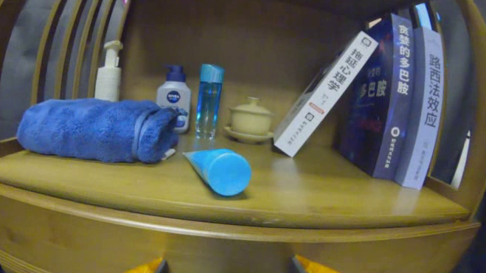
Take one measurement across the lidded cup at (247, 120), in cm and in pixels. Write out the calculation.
Actual span: about 6.8 cm
Edge pixels: (229, 120), (271, 120)
Span in pixels = 271 - 229 = 42 px
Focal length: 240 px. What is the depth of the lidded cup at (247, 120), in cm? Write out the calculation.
Depth = focal length * actual span / span in pixels = 240 * 6.8 / 42 = 38.9 cm
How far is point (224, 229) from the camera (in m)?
0.139
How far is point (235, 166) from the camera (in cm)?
15.5
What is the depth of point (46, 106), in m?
0.191
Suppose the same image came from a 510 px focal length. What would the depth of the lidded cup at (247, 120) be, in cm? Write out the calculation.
Depth = focal length * actual span / span in pixels = 510 * 6.8 / 42 = 82.6 cm
